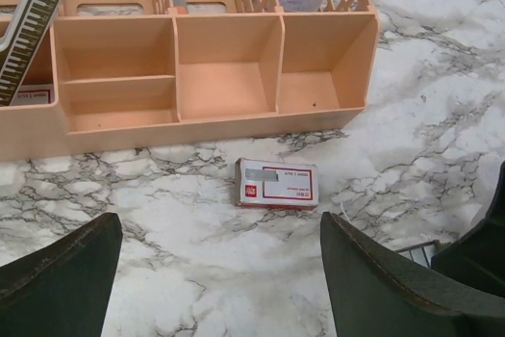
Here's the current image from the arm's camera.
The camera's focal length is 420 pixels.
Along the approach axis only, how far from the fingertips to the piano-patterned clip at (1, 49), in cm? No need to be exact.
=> 14 centimetres.
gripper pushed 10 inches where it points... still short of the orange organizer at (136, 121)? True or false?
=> False.
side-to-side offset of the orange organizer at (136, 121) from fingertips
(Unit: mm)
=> Left by 75 millimetres.
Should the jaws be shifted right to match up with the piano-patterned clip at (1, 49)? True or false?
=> False.
